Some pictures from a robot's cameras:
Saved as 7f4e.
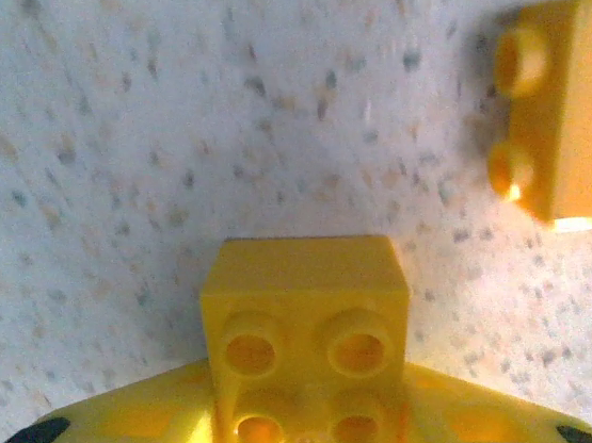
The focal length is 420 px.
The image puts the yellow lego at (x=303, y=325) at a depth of 6.6 cm.
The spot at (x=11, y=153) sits 7.4 cm from the camera.
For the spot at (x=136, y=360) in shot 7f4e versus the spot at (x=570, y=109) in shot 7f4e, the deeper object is the spot at (x=136, y=360) in shot 7f4e.
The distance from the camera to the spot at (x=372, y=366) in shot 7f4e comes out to 6.7 cm.
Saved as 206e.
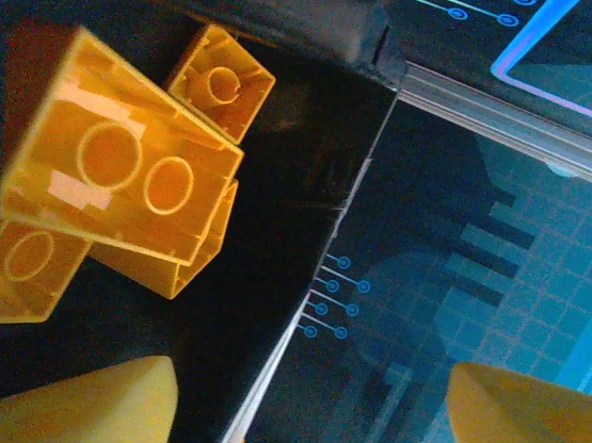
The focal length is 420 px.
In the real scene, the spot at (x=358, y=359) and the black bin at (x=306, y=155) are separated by 46.8 cm, point to point.
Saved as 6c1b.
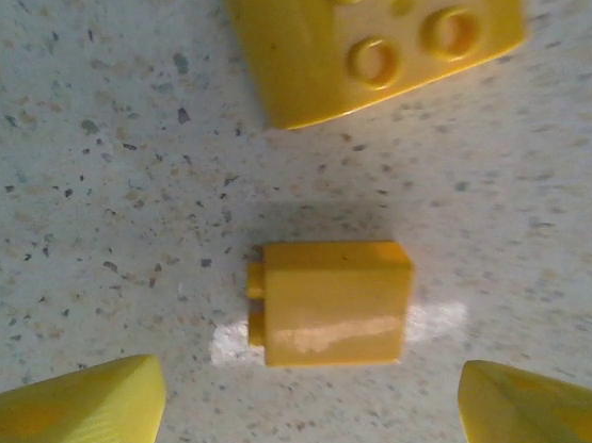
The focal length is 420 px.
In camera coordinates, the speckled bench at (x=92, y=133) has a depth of 10.1 cm.
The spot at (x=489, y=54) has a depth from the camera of 8.3 cm.
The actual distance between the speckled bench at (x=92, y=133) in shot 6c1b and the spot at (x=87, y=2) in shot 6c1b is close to 2.8 cm.
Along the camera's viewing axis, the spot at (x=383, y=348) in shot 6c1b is 11.3 cm out.
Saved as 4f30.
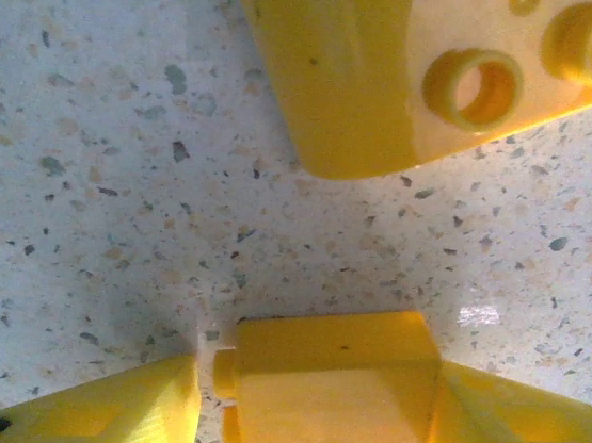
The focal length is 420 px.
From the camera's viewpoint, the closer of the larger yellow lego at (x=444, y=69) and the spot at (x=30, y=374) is the larger yellow lego at (x=444, y=69).
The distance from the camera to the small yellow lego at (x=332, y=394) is 7.7 cm.
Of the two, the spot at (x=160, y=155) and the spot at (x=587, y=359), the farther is the spot at (x=587, y=359).
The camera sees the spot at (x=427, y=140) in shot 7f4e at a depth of 7.1 cm.
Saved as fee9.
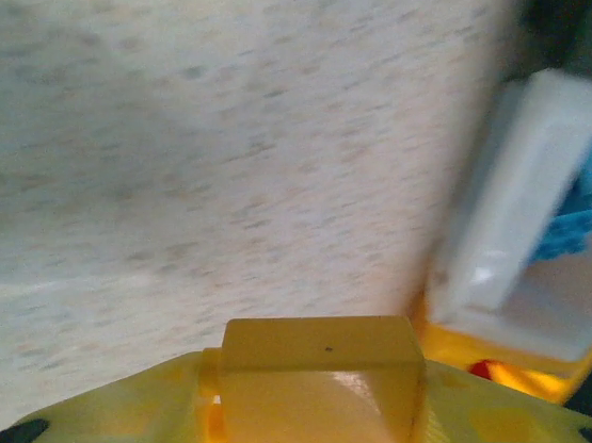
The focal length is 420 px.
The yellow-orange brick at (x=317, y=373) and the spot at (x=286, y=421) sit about 1.3 cm from each other.
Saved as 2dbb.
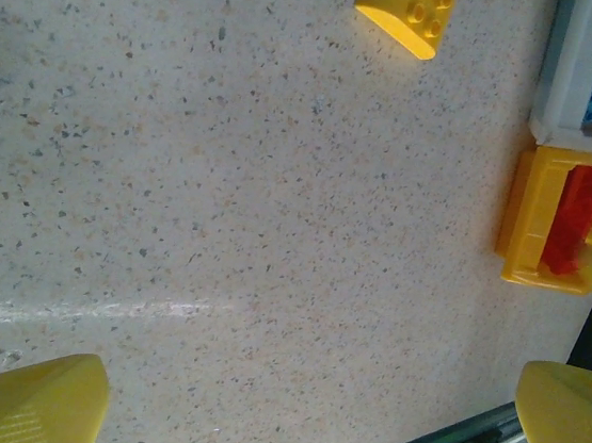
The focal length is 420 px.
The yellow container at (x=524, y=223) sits 33.8 cm from the camera.
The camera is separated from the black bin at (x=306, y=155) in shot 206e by 17.7 cm.
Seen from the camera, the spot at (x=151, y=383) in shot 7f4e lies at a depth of 7.5 cm.
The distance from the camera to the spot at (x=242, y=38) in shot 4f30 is 6.5 cm.
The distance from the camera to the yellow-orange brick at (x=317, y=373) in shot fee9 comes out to 7.5 cm.
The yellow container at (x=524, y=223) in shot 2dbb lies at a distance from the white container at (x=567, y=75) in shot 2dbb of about 11.7 cm.
